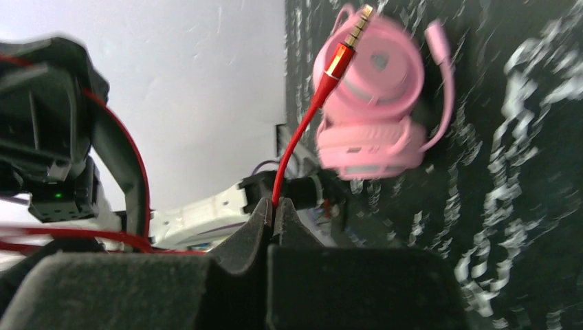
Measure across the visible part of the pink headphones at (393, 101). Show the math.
Actual span ≈ 15.1 cm
Opposite edges: (351, 178), (438, 21)
Span in pixels = √((438 − 351)² + (178 − 21)²) = 179 px
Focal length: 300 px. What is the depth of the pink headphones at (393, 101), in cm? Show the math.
Distance = focal length × actual span ÷ span in pixels = 300 × 15.1 ÷ 179 = 25.3 cm
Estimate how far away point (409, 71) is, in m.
0.263
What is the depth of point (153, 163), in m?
0.772
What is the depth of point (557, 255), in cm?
19.5
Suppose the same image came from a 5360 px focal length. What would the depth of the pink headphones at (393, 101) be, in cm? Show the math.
Distance = focal length × actual span ÷ span in pixels = 5360 × 15.1 ÷ 179 = 452.2 cm
